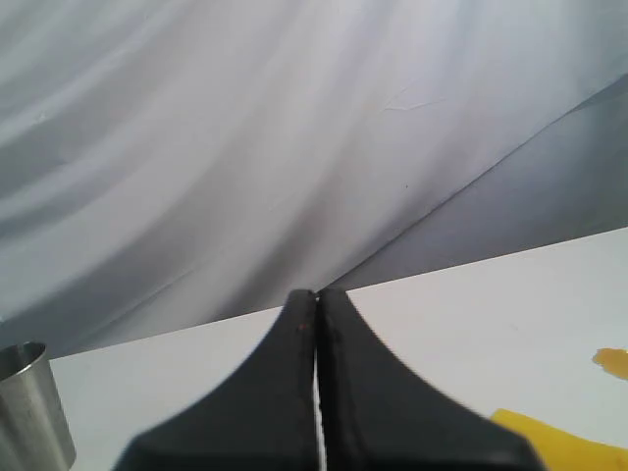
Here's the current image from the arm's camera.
Question: does pixel <50, 241> sit closer to the lens than the small metal cup @ <31, 404> does
Answer: No.

Question: the depth at the spill @ <613, 362>, in centimeters? Roughly is fine. Number only.
Answer: 34

Question: I'd like the distance from the camera to the sponge @ <559, 440>. Give it in centimeters. Roughly is fine. Number only.
Answer: 28

Question: Which is farther from the spot the photo was taken from, pixel <526, 381> or pixel <602, 422>?
Answer: pixel <526, 381>

Question: Estimate the distance between the camera and pixel <430, 262>. Give it in centimeters. Roughly is fine. Number only.
Answer: 76

Question: I need to know which is nearer the camera, pixel <483, 387> or pixel <410, 173>.
Answer: pixel <483, 387>

Question: Estimate the camera's range to pixel <261, 192>. Give it in centimeters. Roughly is fine. Number only.
Answer: 69

